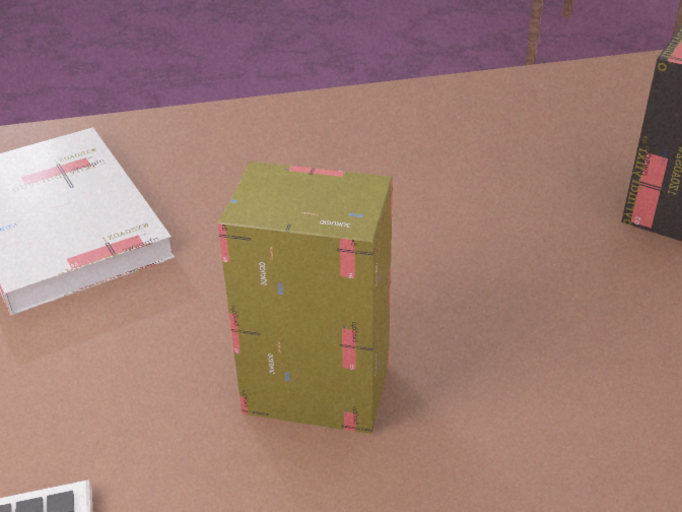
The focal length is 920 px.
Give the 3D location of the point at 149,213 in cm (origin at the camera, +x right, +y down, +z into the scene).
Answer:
(-16.6, -3.7, 80.3)

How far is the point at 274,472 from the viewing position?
61.5 centimetres

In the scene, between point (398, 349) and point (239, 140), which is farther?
point (239, 140)

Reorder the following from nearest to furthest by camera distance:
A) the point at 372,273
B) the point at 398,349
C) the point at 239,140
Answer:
the point at 372,273 → the point at 398,349 → the point at 239,140

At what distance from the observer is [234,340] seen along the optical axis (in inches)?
23.95

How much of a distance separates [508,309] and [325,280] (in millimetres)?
229

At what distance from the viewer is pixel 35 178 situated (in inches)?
33.40

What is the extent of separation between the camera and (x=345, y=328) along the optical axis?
0.580 m

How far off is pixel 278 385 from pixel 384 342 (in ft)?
0.260

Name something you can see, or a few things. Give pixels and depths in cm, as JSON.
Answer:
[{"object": "box", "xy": [310, 293], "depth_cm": 56.7}, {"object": "book", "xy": [58, 218], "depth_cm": 79.9}]

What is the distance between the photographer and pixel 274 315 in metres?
0.586

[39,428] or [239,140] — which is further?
[239,140]

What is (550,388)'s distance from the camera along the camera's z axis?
0.669 metres

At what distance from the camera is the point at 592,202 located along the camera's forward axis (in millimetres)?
844

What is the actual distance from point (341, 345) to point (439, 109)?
0.455 meters

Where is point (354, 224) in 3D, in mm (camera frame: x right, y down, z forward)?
(8, -19, 544)

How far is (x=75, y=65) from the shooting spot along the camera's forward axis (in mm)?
2707

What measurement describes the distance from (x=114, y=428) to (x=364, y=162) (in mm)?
378
